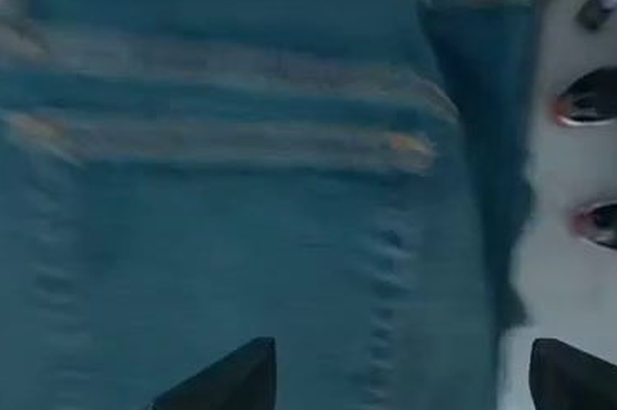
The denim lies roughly 0.18m from the fingertips.
